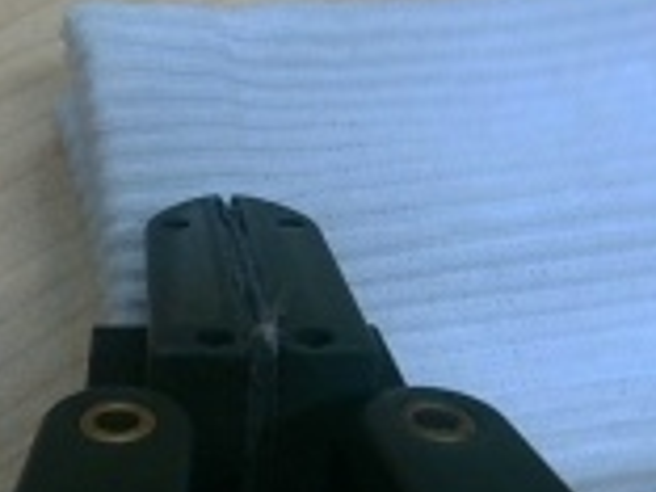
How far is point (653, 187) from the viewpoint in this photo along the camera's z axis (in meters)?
0.12

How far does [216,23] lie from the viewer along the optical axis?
110mm

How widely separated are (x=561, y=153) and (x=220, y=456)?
64 millimetres

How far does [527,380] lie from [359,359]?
34 mm

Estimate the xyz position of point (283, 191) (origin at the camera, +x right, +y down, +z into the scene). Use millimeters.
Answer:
(-5, -6, 104)

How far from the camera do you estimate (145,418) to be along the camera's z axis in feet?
0.23

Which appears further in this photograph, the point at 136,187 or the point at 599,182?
the point at 599,182

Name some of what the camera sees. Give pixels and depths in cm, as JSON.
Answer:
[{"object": "ribbed cuff", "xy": [510, 166], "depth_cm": 11.6}]

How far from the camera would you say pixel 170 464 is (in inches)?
2.58

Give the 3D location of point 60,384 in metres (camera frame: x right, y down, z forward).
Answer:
(-0.034, 0.018, 0.113)

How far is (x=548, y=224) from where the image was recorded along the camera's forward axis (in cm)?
11.2

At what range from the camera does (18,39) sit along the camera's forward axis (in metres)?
0.13

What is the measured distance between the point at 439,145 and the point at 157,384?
5.4 cm

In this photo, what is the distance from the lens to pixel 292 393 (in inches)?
3.04

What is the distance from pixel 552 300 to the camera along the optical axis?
0.11 metres

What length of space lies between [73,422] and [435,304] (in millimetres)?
48

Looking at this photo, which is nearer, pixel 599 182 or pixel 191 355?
pixel 191 355

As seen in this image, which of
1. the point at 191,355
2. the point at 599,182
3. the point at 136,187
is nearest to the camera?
the point at 191,355
